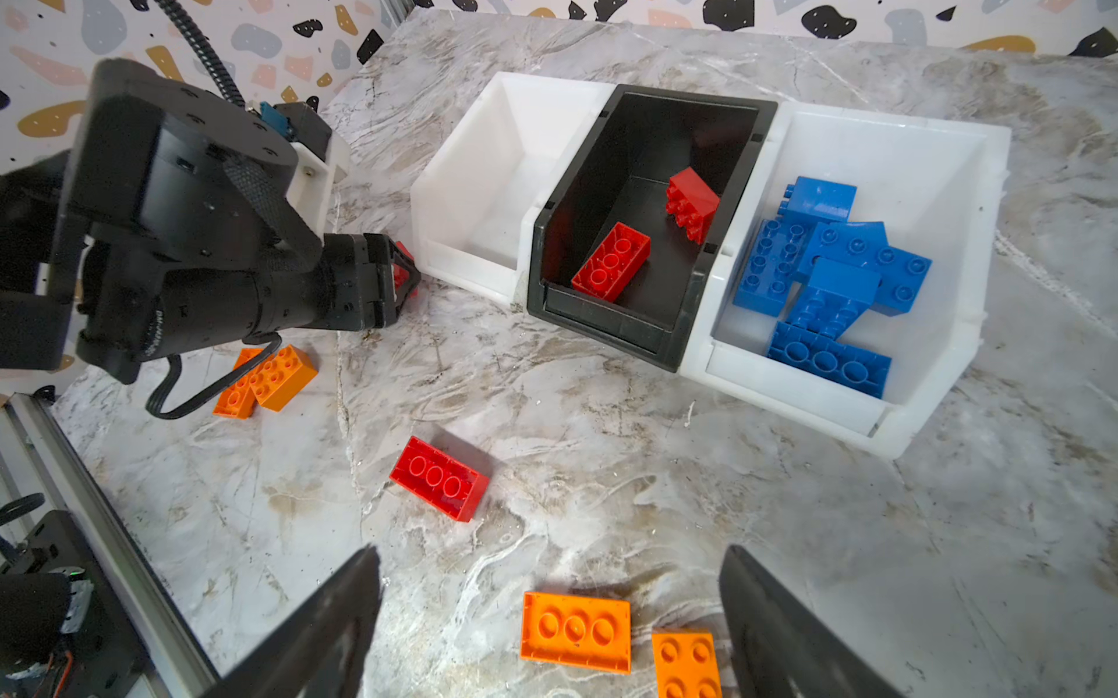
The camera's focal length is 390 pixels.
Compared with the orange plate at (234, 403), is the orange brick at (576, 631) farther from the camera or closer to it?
Closer.

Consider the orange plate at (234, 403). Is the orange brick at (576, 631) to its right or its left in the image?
Right.

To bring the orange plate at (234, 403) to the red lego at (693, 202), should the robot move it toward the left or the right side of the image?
Right.

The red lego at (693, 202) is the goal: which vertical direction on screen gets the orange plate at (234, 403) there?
Up.

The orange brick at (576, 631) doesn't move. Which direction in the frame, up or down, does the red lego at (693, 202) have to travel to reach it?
Down.

